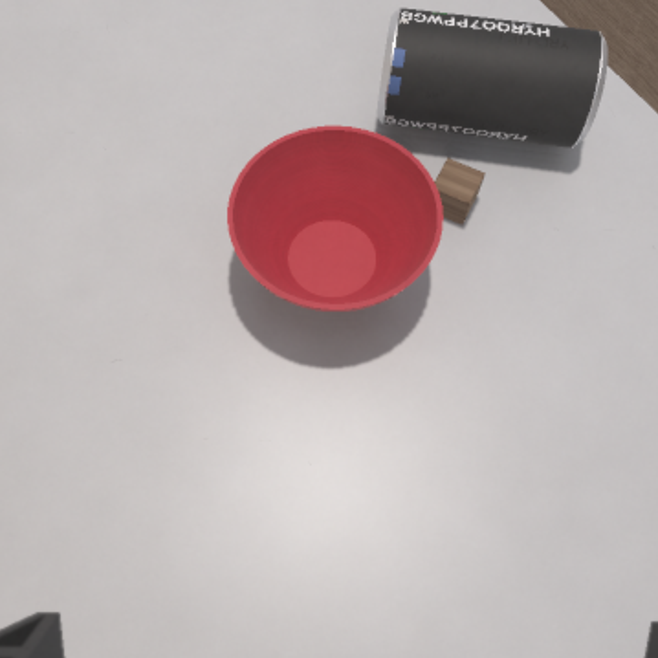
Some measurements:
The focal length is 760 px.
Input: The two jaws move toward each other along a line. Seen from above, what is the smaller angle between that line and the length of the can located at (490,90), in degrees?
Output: 9
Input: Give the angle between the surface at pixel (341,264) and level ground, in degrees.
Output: 0
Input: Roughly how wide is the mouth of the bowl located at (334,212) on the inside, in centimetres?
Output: 10.5
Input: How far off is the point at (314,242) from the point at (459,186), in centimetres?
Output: 8.8
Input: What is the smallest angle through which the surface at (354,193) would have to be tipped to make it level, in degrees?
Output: 55
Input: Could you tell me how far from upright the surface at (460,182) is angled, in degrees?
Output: 90
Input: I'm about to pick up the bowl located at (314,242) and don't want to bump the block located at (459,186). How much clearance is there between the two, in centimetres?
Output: 2.3
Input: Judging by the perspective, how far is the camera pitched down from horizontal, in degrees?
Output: 66
